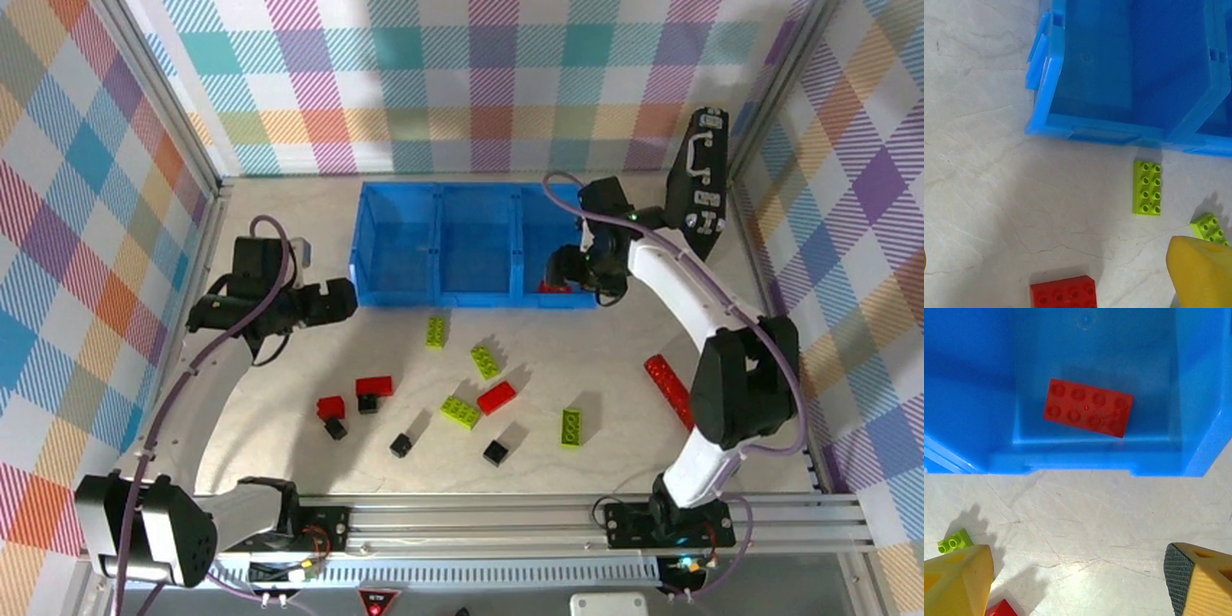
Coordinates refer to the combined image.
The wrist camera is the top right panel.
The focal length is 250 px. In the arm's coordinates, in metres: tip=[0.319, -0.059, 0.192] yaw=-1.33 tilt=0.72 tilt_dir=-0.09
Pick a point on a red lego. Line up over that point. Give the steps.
Red lego: at (1063, 292)
Where the gripper would land: (997, 226)
Error right in the image: about 0.062 m
Error up in the image: about -0.063 m
Image right, in the arm's axes = (cos(yaw), sin(yaw)) = (cos(-1.33), sin(-1.33)) = (0.238, -0.971)
Image up, in the arm's axes = (-sin(yaw), cos(yaw)) = (0.971, 0.238)
Move = error right * image right + error up * image up = 0.062 * (0.238, -0.971) + (-0.063) * (0.971, 0.238) = (-0.046, -0.075) m
New position = tip + move = (0.319, -0.059) + (-0.046, -0.075) = (0.273, -0.134) m
Distance to move = sqrt((-0.046)^2 + (-0.075)^2) = 0.088 m
Lined up to begin with (within 0.02 m)? 0.088 >= 0.02, so no
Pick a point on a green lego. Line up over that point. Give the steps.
Green lego: at (1147, 186)
Where the gripper would land: (997, 226)
Error right in the image: about 0.172 m
Error up in the image: about 0.041 m
Image right, in the arm's axes = (cos(yaw), sin(yaw)) = (cos(-1.33), sin(-1.33)) = (0.238, -0.971)
Image up, in the arm's axes = (-sin(yaw), cos(yaw)) = (0.971, 0.238)
Move = error right * image right + error up * image up = 0.172 * (0.238, -0.971) + 0.041 * (0.971, 0.238) = (0.081, -0.157) m
New position = tip + move = (0.319, -0.059) + (0.081, -0.157) = (0.400, -0.216) m
Distance to move = sqrt(0.081^2 + (-0.157)^2) = 0.177 m
Lined up to begin with (within 0.02 m)? 0.177 >= 0.02, so no
